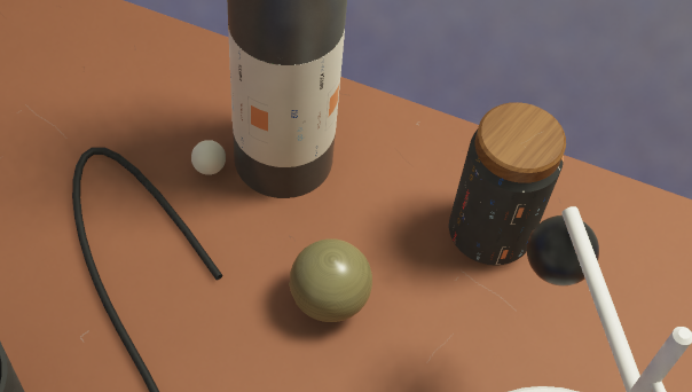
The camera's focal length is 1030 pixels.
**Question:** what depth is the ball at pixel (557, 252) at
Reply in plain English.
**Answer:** About 567 millimetres from the camera.

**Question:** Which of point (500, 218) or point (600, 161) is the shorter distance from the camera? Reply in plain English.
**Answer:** It looks like point (500, 218) is nearer.

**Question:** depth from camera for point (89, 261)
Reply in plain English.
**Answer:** 726 millimetres from the camera.

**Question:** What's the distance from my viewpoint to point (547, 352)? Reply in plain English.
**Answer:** 716 millimetres, roughly.

